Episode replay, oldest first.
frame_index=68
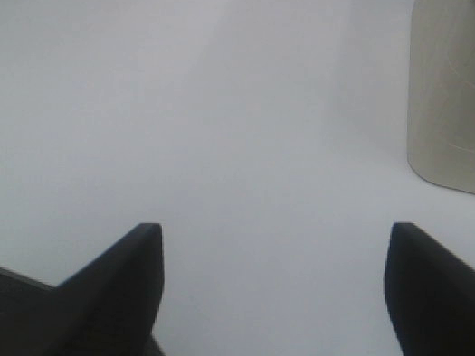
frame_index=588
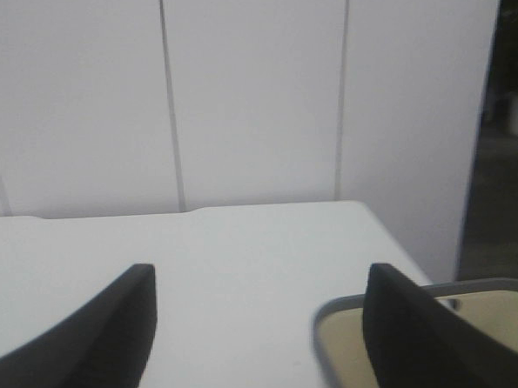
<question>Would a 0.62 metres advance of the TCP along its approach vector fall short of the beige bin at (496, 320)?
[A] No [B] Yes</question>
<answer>[A] No</answer>
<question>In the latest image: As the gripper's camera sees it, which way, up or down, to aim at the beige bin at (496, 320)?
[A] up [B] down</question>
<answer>[B] down</answer>
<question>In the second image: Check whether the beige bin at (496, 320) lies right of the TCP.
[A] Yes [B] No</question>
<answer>[A] Yes</answer>
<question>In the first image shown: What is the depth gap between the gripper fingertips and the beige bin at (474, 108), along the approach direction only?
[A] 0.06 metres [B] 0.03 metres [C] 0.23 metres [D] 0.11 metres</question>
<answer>[C] 0.23 metres</answer>
